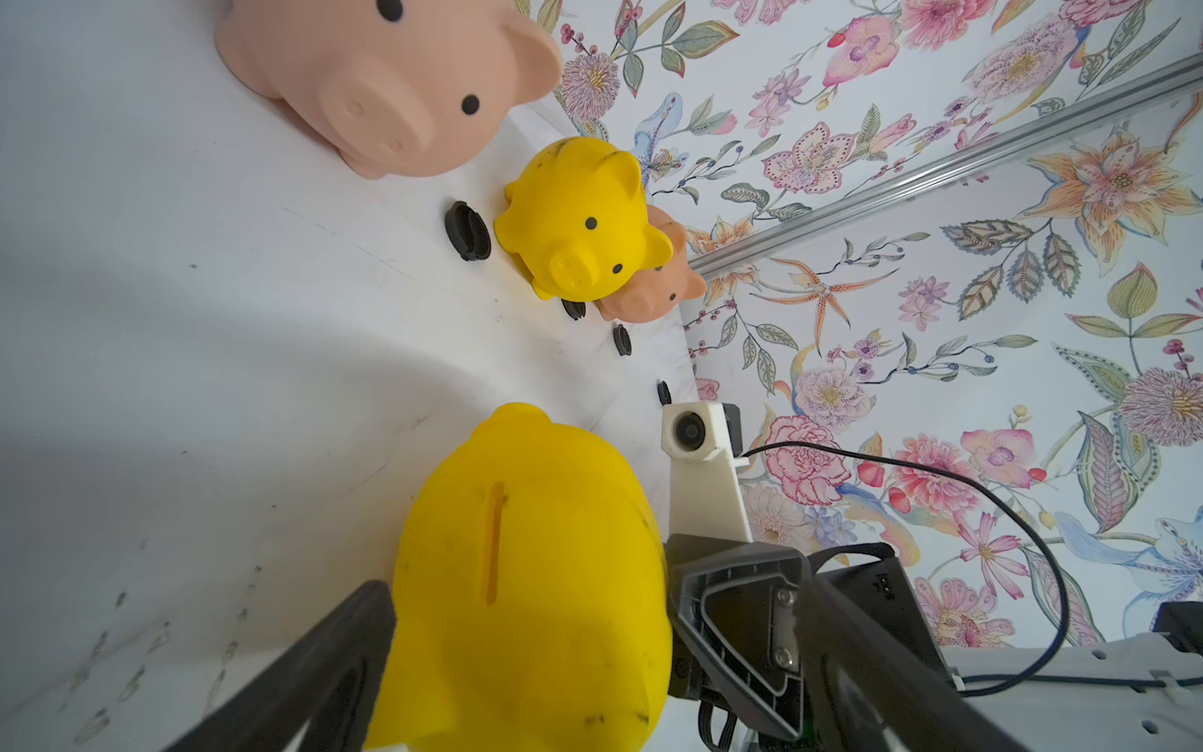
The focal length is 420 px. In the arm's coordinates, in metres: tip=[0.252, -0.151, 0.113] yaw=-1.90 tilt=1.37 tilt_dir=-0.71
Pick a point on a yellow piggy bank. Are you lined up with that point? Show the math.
Yellow piggy bank: pixel (578, 230)
Spot straight below the gripper: (487, 618)
Offset right in the picture ~ 0.040 m
Offset up in the picture ~ 0.209 m
Picture right, in the arm's axes = (cos(yaw), sin(yaw)) = (cos(-1.90), sin(-1.90)) = (-0.323, -0.946)
Picture up, in the arm's axes = (-sin(yaw), cos(yaw)) = (0.946, -0.323)
Move = offset right * picture right + offset up * picture up = 0.040 * (-0.323, -0.946) + 0.209 * (0.946, -0.323) = (0.185, -0.105) m
Target = tip + move = (0.252, -0.151) + (0.185, -0.105) = (0.437, -0.256) m
Length of the move = sqrt(0.185**2 + (-0.105)**2) = 0.213 m
Lined up (within 0.02 m)? 0.213 >= 0.02, so no
